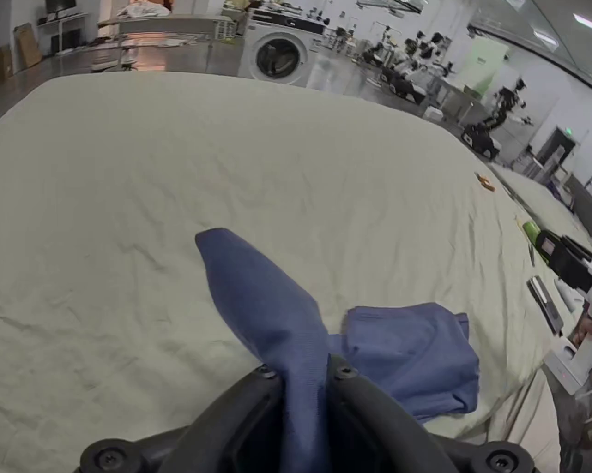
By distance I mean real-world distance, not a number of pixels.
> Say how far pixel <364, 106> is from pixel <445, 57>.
Between pixel <364, 106> and pixel <445, 57>, the distance is 717.2 cm.
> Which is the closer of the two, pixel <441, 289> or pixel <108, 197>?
Between pixel <441, 289> and pixel <108, 197>, the one closer to the camera is pixel <108, 197>.
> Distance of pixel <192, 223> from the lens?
The photo places pixel <192, 223> at a depth of 36.3 cm.
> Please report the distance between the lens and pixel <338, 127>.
Looking through the camera, pixel <338, 127> is about 75.4 cm away.
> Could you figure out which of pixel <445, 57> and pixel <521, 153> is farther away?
Of pixel <445, 57> and pixel <521, 153>, the more remote from the camera is pixel <445, 57>.
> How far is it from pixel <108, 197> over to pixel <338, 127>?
In the real scene, pixel <108, 197> and pixel <338, 127> are separated by 65.0 cm, point to point.
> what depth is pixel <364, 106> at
Pixel <364, 106> sits 100.7 cm from the camera.
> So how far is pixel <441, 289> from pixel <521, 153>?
The distance separating pixel <441, 289> and pixel <521, 153> is roughly 526.7 cm.
